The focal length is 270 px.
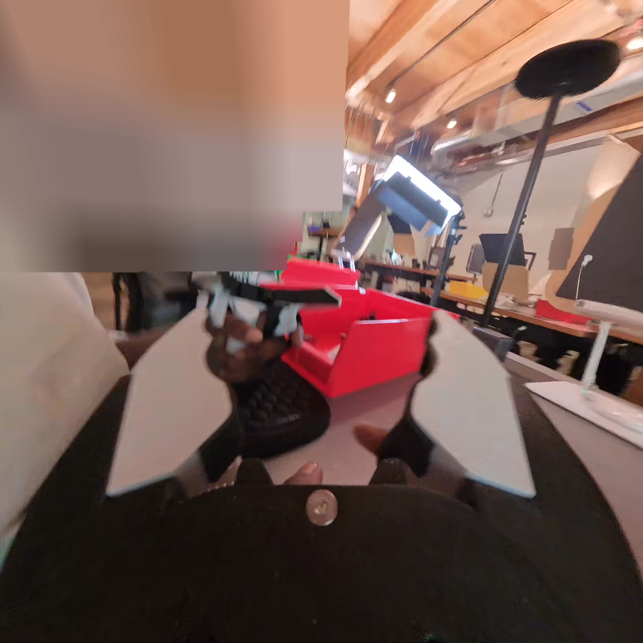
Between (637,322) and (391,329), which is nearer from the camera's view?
(391,329)

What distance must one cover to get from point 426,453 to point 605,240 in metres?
0.615

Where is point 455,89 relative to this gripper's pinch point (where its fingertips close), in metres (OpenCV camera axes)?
(1.789, -3.080, 3.453)

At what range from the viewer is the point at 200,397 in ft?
0.250

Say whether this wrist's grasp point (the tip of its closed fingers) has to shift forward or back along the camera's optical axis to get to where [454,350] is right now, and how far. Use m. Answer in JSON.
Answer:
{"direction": "back", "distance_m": 0.050}

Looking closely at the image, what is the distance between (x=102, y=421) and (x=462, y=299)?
7.422 ft

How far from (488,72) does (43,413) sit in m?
4.746

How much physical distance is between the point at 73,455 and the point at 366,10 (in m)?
4.460

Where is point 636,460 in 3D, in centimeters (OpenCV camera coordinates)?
(37.7, 16.6, 32.3)

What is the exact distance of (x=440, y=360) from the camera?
9.1 centimetres

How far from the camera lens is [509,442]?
0.066m

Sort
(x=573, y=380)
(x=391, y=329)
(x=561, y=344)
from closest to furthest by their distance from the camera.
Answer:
(x=391, y=329)
(x=573, y=380)
(x=561, y=344)

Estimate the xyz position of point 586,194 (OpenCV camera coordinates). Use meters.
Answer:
(3.784, -1.809, 3.851)

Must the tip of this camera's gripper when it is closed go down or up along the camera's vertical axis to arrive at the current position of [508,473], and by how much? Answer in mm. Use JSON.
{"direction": "down", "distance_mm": 41}

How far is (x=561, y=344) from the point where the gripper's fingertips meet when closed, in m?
2.082

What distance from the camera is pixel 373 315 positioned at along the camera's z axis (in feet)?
1.911

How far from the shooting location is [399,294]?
3196 mm

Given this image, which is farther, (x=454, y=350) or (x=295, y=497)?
(x=454, y=350)

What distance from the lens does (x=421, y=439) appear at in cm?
6.8

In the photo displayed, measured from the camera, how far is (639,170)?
0.443 metres

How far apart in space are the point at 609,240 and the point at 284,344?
567 millimetres

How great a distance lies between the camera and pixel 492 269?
6.367 feet

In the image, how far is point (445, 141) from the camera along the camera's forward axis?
4078mm

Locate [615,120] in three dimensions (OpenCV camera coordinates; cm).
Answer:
(379.4, -259.4, 347.9)

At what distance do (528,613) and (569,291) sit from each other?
0.602 metres

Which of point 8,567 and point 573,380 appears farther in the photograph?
point 573,380

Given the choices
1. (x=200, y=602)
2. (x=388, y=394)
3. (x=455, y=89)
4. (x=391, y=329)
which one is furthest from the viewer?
(x=455, y=89)
